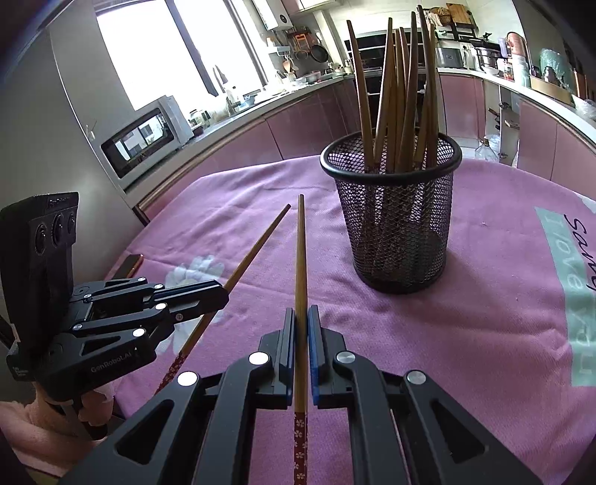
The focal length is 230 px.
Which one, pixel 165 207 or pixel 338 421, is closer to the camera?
pixel 338 421

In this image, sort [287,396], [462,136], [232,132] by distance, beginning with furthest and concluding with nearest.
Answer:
[462,136], [232,132], [287,396]

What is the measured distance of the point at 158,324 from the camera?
110 millimetres

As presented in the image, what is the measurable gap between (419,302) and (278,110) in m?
1.173

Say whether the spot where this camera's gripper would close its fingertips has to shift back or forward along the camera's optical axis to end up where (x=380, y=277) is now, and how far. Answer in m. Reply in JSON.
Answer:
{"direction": "forward", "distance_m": 0.028}

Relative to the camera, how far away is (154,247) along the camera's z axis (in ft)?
1.181

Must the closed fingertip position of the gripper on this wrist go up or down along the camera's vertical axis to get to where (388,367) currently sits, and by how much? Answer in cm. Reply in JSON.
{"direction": "down", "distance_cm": 3.1}

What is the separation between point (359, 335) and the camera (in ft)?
0.476

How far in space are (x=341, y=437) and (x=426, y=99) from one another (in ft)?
0.713

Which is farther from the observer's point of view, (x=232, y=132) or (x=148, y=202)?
(x=232, y=132)

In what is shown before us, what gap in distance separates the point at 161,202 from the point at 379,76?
2074 millimetres

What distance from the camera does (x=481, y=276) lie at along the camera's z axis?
0.134m

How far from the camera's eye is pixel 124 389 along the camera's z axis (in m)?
0.164

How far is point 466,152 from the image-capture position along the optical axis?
1.485 metres

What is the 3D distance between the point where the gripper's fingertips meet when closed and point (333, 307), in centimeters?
4.6

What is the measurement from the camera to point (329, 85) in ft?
4.816

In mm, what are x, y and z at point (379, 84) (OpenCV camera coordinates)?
(742, -1587, 1557)

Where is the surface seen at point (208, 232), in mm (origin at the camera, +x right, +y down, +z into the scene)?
(-133, -37, 316)

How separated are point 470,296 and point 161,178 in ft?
2.500

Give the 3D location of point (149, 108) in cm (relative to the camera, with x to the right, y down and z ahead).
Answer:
(-56.7, -56.6, 58.9)

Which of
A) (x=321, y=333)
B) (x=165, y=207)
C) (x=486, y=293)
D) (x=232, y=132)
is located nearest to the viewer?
(x=321, y=333)

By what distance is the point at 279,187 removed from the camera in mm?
333

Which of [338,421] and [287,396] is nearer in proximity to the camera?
[287,396]

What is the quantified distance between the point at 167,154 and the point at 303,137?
2.664 ft

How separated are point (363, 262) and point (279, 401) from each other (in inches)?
4.67

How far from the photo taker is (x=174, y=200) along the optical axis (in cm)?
47.4

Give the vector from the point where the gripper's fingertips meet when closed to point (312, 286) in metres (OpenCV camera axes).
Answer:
(0.010, -0.013, 0.059)
